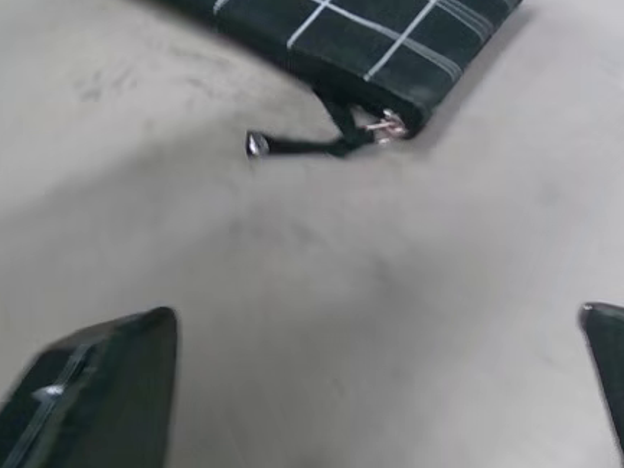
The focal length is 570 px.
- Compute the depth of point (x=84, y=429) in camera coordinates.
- 6.2 centimeters or so.
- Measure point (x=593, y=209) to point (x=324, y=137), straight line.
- That's roughly 10.7 centimeters.
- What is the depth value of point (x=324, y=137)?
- It's 23.1 centimeters away.
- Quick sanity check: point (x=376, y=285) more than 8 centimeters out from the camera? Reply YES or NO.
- YES.
